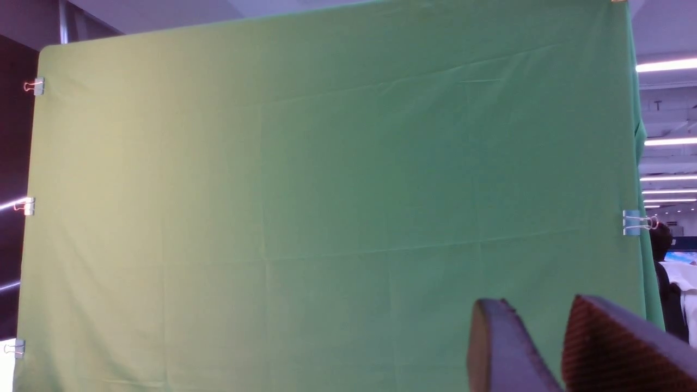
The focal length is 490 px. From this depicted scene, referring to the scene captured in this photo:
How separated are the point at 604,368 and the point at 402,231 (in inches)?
21.03

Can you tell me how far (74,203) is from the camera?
0.783 metres

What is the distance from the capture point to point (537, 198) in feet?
1.967

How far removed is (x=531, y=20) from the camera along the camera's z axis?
0.612m

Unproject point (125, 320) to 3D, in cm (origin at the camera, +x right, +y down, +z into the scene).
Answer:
(-33.5, 18.0, 74.8)

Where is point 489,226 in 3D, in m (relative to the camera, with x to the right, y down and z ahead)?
(0.175, 0.031, 0.612)

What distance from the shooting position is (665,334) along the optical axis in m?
0.097

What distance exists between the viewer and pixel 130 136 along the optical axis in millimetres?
761

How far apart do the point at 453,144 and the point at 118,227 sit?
0.516 m

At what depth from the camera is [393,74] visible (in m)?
0.655

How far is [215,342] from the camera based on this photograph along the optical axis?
2.312ft

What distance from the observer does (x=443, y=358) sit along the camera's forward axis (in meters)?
0.617

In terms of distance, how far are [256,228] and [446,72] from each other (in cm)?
33.4

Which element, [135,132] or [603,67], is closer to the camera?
[603,67]

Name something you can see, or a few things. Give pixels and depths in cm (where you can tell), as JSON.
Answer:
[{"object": "green cloth", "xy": [327, 191], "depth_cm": 67.2}, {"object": "person", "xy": [672, 288]}]

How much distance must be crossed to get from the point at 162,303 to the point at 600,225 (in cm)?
60.2
